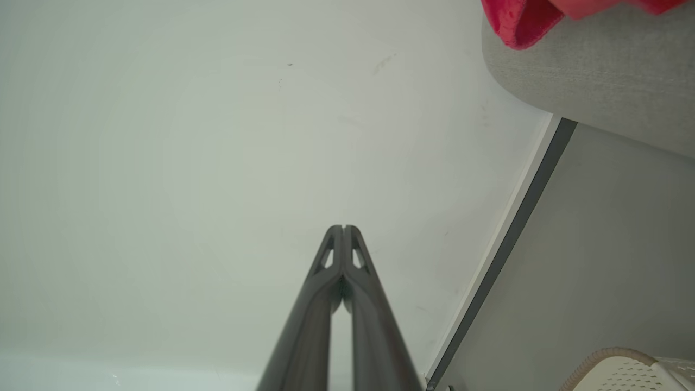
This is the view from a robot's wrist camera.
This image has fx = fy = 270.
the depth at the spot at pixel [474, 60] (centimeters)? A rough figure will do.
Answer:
47 centimeters
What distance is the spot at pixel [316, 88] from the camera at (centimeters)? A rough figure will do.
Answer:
49 centimeters
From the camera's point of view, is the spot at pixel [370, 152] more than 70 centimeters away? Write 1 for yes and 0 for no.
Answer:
0
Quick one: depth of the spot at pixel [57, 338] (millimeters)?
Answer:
753 millimeters
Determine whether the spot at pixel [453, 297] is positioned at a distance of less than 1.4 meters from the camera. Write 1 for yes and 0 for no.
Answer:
1
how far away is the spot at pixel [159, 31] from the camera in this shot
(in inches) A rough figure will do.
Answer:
17 inches
